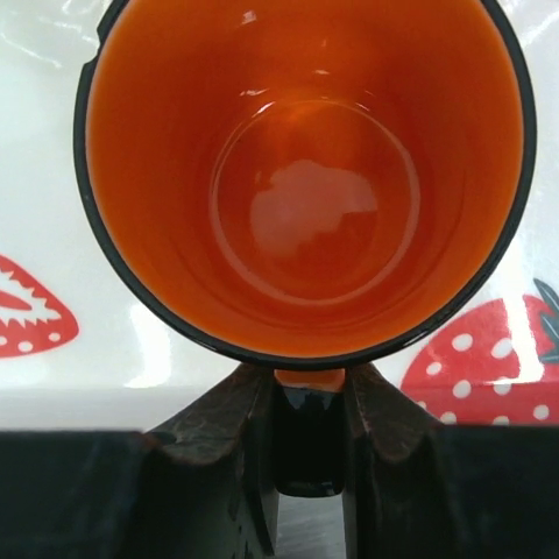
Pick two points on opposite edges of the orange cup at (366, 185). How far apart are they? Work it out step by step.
Physical span ≈ 8.4 cm
Edge pixels: (79, 185), (529, 185)
Span in pixels = 529 - 79 = 450 px
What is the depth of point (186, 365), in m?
0.210
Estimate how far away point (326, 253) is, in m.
0.154
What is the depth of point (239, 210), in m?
0.152
